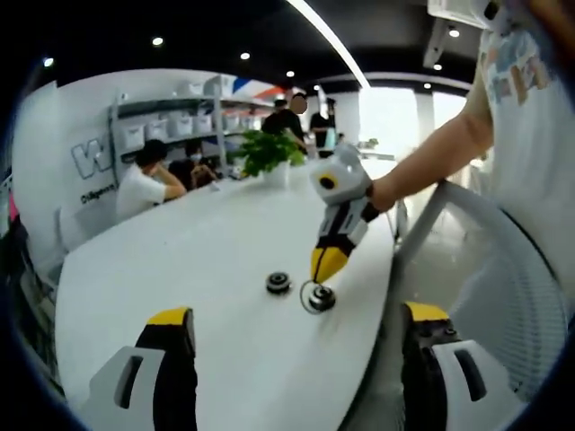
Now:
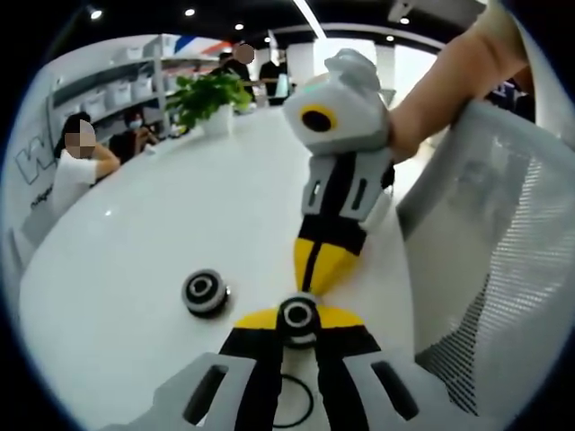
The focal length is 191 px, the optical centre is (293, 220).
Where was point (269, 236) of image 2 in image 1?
hidden
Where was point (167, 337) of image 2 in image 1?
[251, 302]
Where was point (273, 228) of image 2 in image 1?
hidden
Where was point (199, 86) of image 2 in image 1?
[263, 143]
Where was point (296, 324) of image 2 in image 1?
[322, 294]
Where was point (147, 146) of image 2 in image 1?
[212, 183]
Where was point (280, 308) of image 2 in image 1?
[317, 288]
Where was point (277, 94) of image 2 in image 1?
[325, 147]
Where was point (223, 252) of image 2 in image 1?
[288, 266]
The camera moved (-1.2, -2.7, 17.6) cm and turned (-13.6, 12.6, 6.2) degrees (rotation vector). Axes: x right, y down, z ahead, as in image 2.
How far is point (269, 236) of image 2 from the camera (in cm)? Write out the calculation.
In image 1: hidden, so can't triangulate
Depth by eye ≈ 21.3 cm
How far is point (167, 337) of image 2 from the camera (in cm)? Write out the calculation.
In image 1: (251, 302)
Lens distortion: too large to triangulate
Depth by eye ≈ 11.7 cm
